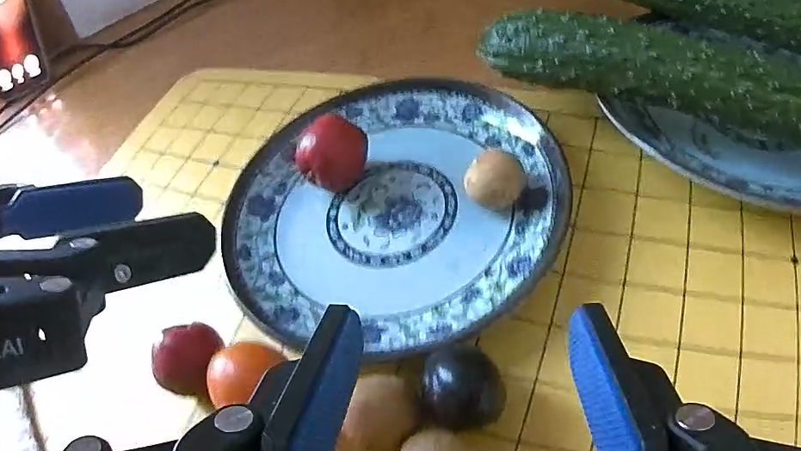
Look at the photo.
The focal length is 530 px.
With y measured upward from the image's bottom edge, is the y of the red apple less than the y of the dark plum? no
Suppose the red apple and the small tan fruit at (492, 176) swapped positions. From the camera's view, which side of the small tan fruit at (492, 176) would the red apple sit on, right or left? right
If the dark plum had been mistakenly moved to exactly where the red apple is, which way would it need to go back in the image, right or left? right
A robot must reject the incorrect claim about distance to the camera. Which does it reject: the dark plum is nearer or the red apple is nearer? the red apple is nearer
